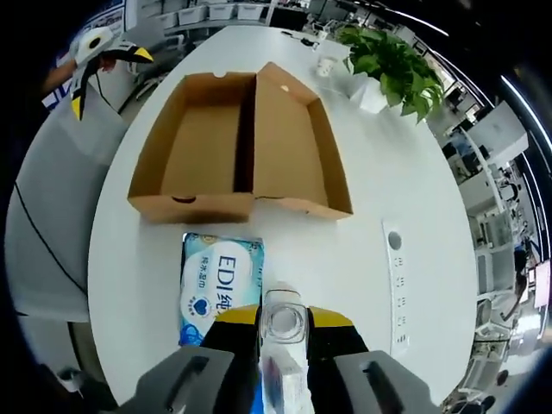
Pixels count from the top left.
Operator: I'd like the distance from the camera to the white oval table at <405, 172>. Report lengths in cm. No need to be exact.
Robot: 42
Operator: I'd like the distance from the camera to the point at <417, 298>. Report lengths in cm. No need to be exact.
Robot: 30
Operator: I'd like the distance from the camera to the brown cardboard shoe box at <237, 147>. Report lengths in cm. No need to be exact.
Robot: 30
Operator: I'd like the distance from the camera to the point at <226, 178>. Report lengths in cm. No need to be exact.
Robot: 28
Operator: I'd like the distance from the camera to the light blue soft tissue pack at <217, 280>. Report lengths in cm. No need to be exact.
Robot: 17
